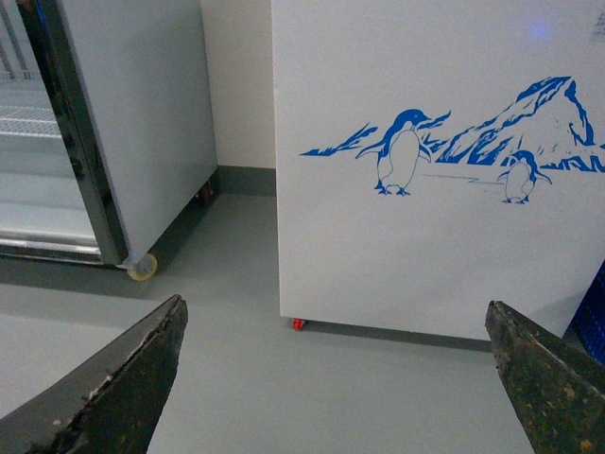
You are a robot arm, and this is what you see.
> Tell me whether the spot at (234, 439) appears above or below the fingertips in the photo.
below
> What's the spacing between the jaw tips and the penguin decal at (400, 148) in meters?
0.449
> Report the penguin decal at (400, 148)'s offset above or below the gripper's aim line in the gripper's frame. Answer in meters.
down: 0.088
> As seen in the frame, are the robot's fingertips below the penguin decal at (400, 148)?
yes
